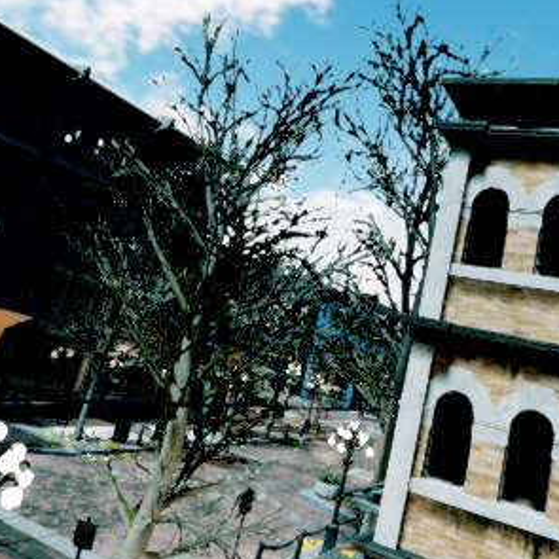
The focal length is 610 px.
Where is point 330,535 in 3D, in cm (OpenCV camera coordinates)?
(158, 700, 1785)

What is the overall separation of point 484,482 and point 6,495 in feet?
19.0

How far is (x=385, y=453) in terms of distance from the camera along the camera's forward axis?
17.8m

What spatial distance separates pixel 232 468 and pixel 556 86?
2259 centimetres

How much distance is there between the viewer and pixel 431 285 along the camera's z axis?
815 cm

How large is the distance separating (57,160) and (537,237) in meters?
22.7

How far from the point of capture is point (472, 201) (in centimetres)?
820

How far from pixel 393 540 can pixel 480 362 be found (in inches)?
95.5

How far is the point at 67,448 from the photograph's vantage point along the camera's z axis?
23.9 m

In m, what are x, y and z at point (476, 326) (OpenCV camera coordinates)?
(2.64, 0.60, 7.88)

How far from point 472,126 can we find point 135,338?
568 cm

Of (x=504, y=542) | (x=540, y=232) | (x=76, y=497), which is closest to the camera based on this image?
(x=504, y=542)

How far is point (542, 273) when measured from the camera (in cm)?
770

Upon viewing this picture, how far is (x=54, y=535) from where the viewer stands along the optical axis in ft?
53.0

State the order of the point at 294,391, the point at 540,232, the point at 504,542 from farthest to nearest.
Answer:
1. the point at 294,391
2. the point at 540,232
3. the point at 504,542

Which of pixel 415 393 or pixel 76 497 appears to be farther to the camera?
pixel 76 497

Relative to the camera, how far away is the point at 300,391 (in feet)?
219

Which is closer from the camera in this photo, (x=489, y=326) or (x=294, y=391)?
(x=489, y=326)

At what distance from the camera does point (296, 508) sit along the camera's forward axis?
2281 centimetres

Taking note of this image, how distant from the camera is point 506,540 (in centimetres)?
726

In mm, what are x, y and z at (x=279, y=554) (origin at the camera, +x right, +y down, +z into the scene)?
(166, 7425, 17884)

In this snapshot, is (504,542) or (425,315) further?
(425,315)

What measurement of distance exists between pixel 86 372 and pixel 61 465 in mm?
7391
